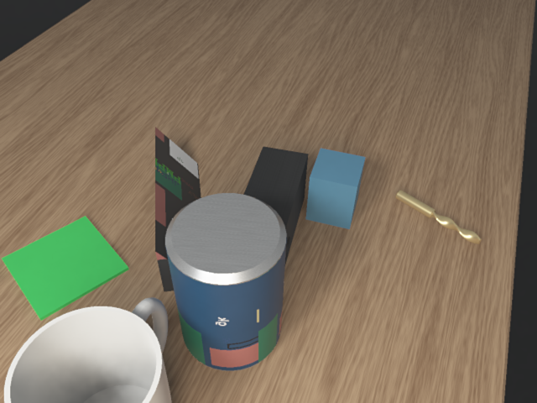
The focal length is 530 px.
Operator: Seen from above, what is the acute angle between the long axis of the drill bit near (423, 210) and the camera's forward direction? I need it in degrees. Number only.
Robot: 47
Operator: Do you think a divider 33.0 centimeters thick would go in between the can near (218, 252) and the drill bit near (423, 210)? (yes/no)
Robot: No
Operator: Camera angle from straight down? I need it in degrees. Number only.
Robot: 45
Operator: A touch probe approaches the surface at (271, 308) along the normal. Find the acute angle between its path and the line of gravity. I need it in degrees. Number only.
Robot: 90
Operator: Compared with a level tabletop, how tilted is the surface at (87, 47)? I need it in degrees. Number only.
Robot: 0
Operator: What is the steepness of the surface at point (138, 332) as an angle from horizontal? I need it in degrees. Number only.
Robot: 90
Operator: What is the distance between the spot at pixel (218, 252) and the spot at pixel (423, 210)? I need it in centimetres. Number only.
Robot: 24.3
